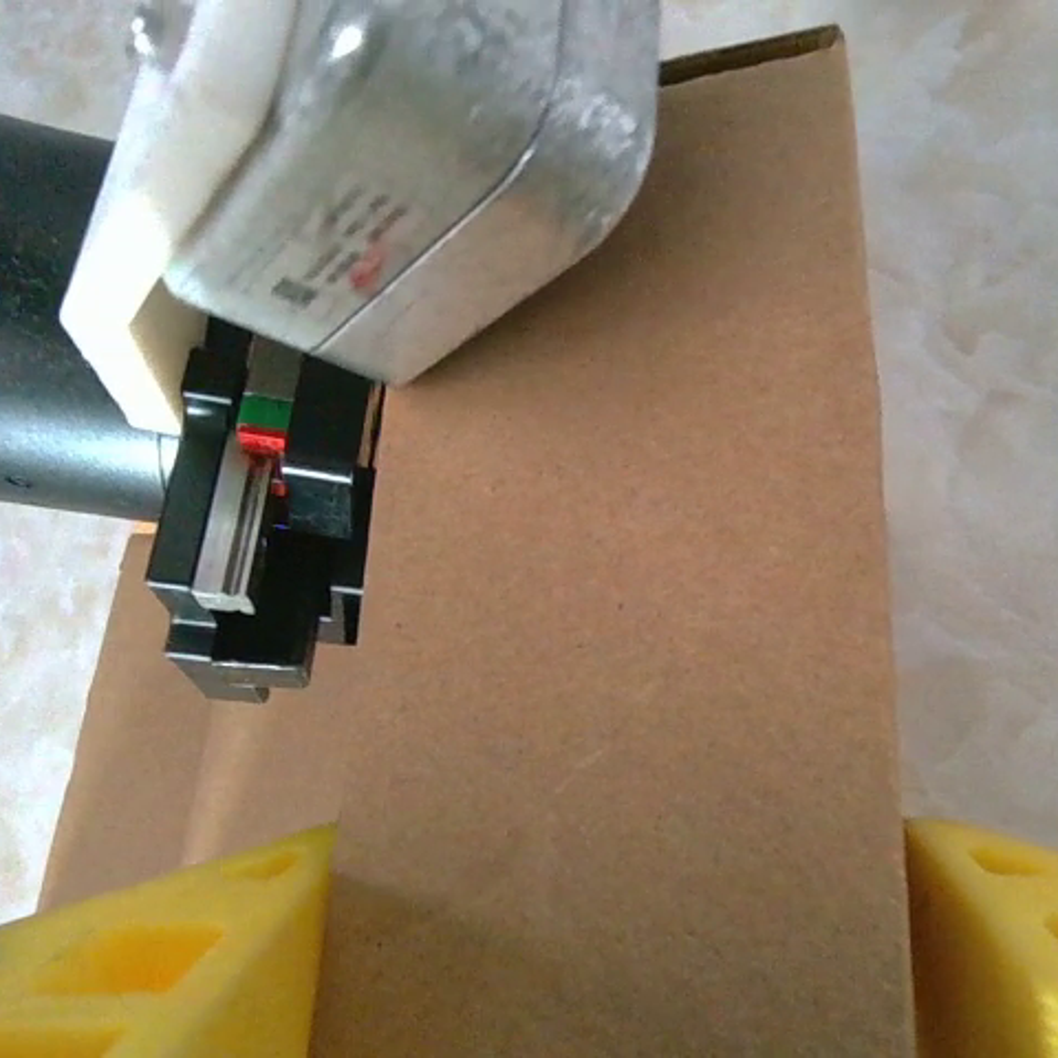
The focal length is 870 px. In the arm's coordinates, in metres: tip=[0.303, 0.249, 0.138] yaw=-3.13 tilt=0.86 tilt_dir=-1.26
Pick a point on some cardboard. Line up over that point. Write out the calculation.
Cardboard: at (600, 748)
Where the gripper would land: (634, 865)
Gap right in the image ≈ 0.002 m
Gap up in the image ≈ 0.011 m
Image right, in the arm's axes = (cos(yaw), sin(yaw)) = (cos(-3.13), sin(-3.13)) = (-1.000, -0.012)
Image up, in the arm's axes = (-sin(yaw), cos(yaw)) = (0.012, -1.000)
Move = gap right × image right + gap up × image up = 0.002 × (-1.000, -0.012) + 0.011 × (0.012, -1.000) = (-0.002, -0.011) m
Target = tip + move = (0.303, 0.249) + (-0.002, -0.011) = (0.301, 0.238) m
Length of the move = √((-0.002)² + (-0.011)²) = 0.011 m
Lined up already (within 0.02 m)? 0.011 < 0.02, so yes
